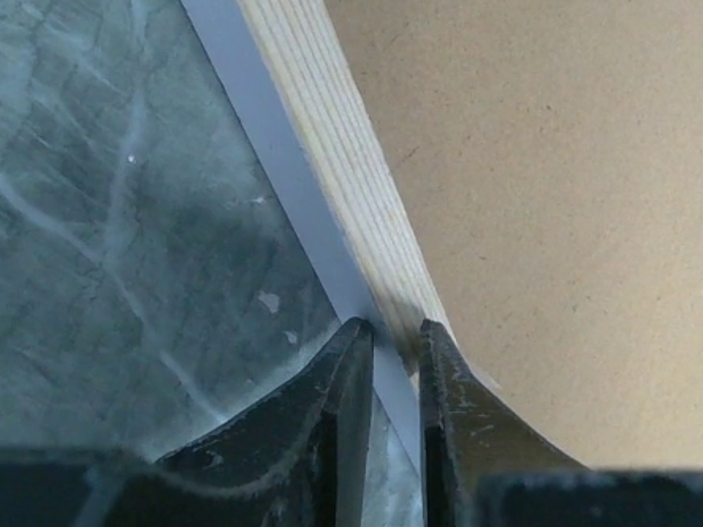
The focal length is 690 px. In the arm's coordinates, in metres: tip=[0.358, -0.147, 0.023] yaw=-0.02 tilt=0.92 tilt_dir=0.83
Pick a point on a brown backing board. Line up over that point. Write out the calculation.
Brown backing board: at (618, 26)
Where the gripper would land: (358, 315)
Error right in the image ≈ 0.088 m
Error up in the image ≈ 0.069 m
Image right, in the arm's axes = (cos(yaw), sin(yaw)) = (cos(-0.02), sin(-0.02)) = (1.000, -0.020)
Image up, in the arm's axes = (-sin(yaw), cos(yaw)) = (0.020, 1.000)
Move = error right * image right + error up * image up = 0.088 * (1.000, -0.020) + 0.069 * (0.020, 1.000) = (0.089, 0.067) m
New position = tip + move = (0.358, -0.147) + (0.089, 0.067) = (0.447, -0.080) m
Distance to move = sqrt(0.089^2 + 0.067^2) = 0.111 m
Lined up before moving (within 0.02 m)? 0.111 >= 0.02, so no
